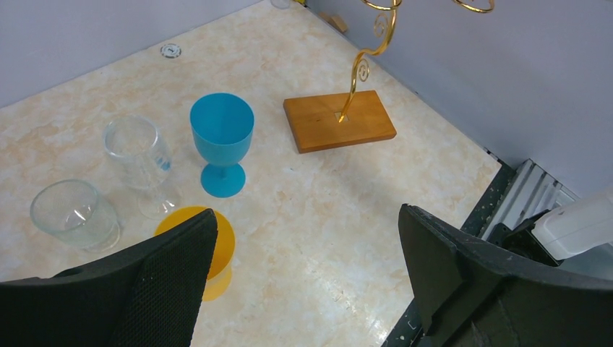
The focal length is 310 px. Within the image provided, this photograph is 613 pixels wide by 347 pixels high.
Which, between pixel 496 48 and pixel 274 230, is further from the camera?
pixel 496 48

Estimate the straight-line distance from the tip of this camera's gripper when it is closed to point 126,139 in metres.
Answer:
0.300

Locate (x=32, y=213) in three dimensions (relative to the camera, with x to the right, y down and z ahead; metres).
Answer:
(-0.312, 0.045, 0.346)

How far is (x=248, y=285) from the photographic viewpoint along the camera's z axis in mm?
467

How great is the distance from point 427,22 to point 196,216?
73.6 cm

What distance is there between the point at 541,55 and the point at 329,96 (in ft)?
1.339

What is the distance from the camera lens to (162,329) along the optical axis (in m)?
0.091

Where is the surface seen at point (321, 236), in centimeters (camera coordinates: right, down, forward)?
(1.6, 10.6, 52.9)

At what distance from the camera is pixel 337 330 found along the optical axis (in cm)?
46.4

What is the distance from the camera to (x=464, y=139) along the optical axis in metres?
0.714

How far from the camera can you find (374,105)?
2.216ft

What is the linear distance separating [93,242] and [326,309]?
336 mm

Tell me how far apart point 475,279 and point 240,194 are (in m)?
0.481

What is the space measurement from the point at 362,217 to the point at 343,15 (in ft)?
1.876

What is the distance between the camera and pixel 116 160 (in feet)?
1.114

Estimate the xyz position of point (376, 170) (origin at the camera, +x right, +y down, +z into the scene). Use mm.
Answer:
(128, -6, 619)

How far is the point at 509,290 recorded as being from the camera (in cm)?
6.8

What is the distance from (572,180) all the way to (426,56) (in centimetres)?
42.7

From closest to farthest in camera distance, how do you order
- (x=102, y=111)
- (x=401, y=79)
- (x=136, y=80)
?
(x=102, y=111), (x=136, y=80), (x=401, y=79)

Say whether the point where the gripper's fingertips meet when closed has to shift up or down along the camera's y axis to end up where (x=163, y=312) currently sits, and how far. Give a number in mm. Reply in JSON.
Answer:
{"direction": "down", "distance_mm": 22}

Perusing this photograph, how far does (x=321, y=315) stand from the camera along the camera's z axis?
0.469 m

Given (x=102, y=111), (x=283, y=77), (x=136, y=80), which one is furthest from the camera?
(x=283, y=77)

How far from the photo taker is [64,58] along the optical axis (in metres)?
0.538

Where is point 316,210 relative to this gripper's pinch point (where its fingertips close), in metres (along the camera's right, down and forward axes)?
(0.009, 0.045, 0.401)

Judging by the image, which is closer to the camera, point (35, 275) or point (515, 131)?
point (35, 275)

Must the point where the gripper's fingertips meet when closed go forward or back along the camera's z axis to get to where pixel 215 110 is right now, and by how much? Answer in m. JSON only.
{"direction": "forward", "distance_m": 0.285}

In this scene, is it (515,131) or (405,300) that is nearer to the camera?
(405,300)
